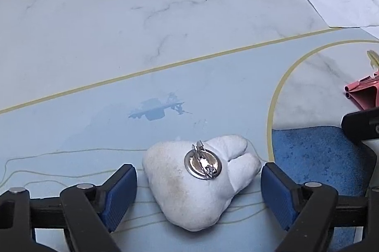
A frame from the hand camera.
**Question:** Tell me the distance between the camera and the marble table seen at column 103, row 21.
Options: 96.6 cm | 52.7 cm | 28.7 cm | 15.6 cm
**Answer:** 28.7 cm

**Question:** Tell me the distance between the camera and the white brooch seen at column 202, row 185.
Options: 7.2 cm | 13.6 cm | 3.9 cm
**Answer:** 13.6 cm

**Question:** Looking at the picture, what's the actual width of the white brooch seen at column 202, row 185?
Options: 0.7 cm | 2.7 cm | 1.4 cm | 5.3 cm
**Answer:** 5.3 cm

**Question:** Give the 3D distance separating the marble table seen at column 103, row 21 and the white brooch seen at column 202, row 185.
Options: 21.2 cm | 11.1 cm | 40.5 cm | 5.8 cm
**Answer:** 21.2 cm

